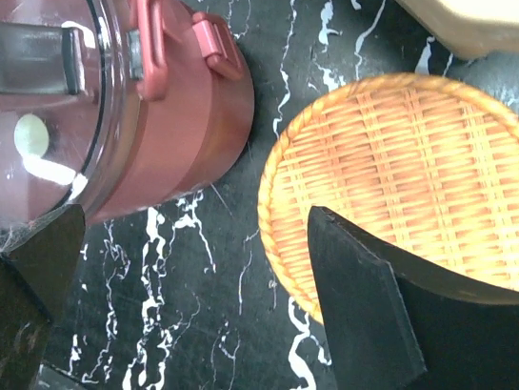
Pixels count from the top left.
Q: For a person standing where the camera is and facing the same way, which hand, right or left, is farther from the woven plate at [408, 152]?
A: Left
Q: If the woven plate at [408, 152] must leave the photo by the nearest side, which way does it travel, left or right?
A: Right
